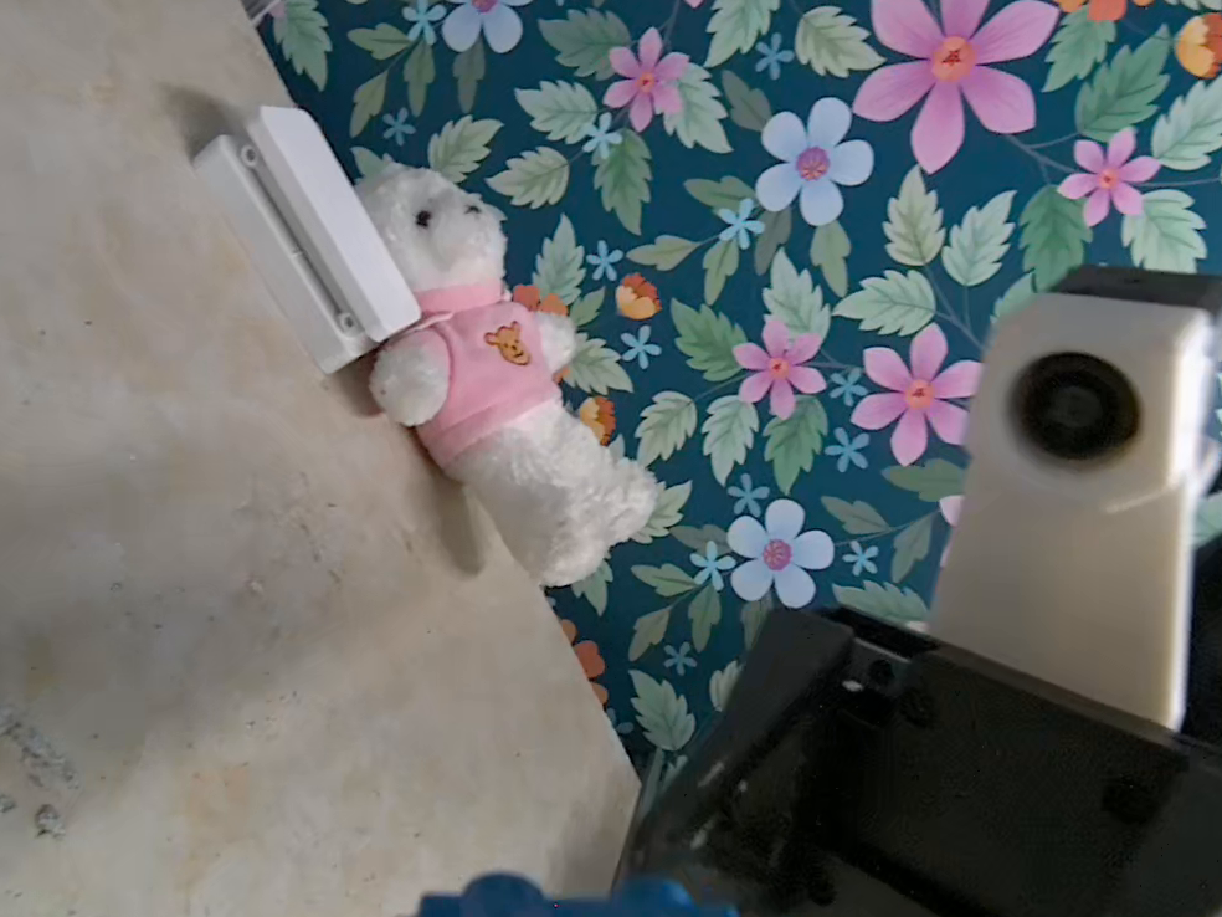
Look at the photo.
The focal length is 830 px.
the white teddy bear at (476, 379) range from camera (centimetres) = 57.7
